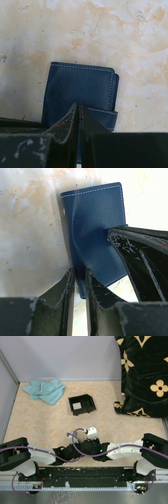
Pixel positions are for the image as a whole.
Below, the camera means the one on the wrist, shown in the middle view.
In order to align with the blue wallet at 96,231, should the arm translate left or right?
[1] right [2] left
1

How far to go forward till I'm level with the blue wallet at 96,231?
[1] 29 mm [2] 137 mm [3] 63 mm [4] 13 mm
1

